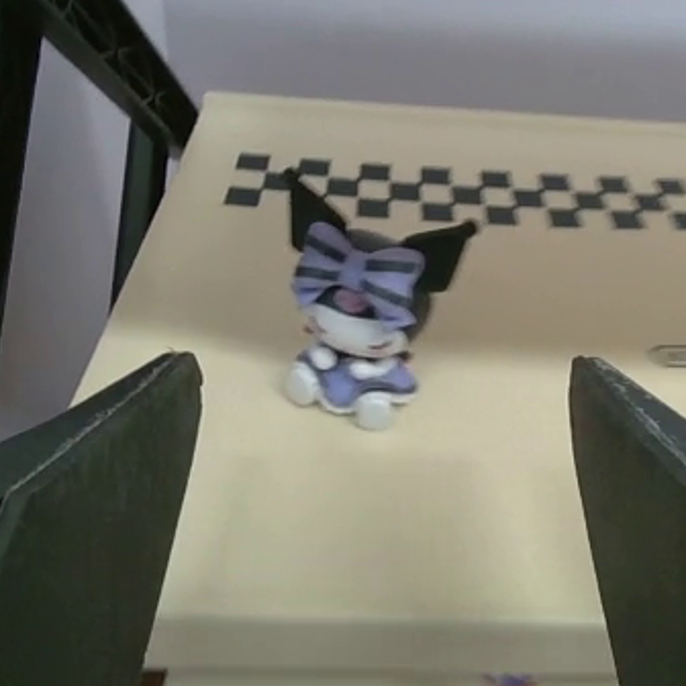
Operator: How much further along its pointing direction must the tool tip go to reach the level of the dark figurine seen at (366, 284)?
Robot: roughly 39 mm
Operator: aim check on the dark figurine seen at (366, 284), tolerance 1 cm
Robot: no
